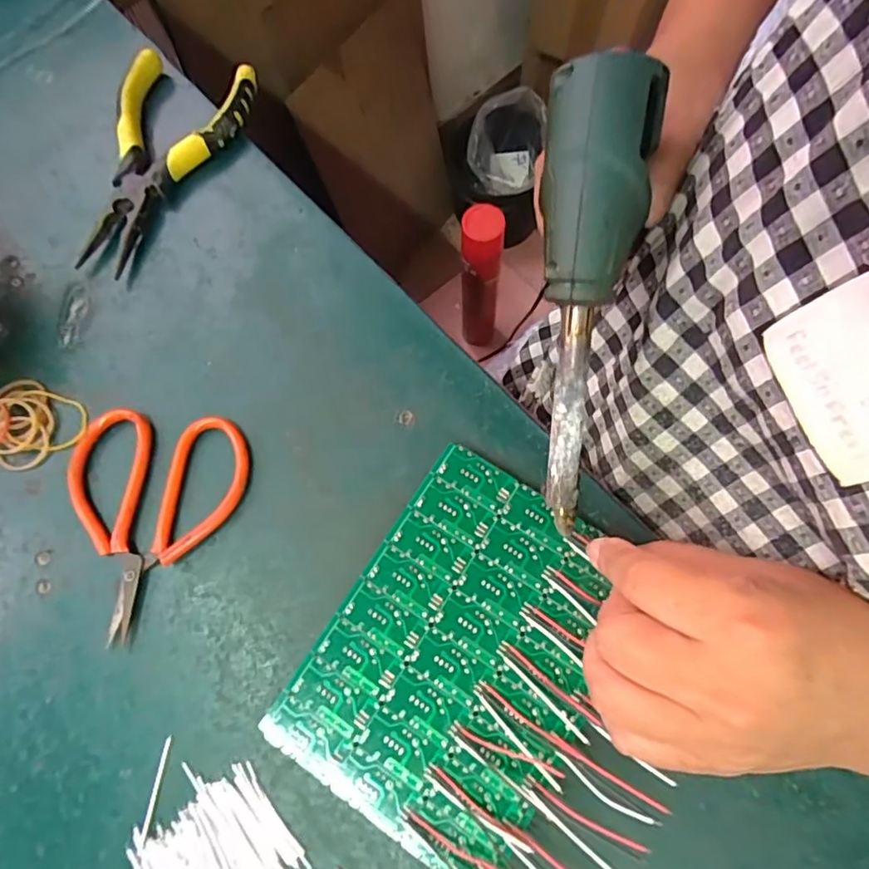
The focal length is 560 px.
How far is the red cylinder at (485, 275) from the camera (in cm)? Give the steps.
Opposite edges: (482, 203), (482, 347)
Physical span parallel to the image plane ~ 23.5 cm
Apparent span = 347 - 203 = 144 px
Depth = focal length * physical span / apparent span = 560 * 23.5 / 144 = 91.4 cm
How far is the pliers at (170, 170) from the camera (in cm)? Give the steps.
Opposite edges: (139, 51), (84, 265)
Physical span parallel to the image plane ~ 13.2 cm
Apparent span = sqrt((139 - 84)**2 + (265 - 51)**2) = 221 px
Depth = focal length * physical span / apparent span = 560 * 13.2 / 221 = 33.4 cm
